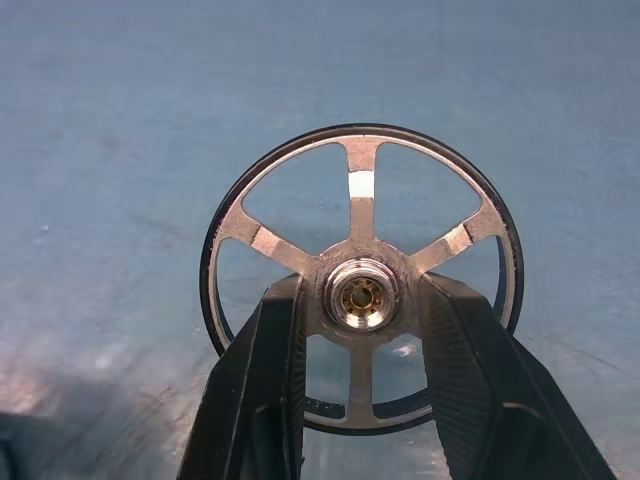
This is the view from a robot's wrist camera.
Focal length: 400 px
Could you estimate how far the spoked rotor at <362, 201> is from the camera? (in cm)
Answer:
9.5 cm
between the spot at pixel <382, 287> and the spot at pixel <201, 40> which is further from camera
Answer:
the spot at pixel <201, 40>
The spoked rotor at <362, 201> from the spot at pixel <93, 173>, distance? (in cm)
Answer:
19.2 cm
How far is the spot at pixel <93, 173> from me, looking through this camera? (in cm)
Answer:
22.5 cm
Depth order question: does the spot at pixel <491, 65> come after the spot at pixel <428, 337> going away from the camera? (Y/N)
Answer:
Y
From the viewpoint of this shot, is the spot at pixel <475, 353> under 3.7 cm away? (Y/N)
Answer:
N
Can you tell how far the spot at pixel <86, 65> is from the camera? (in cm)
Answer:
26.8 cm
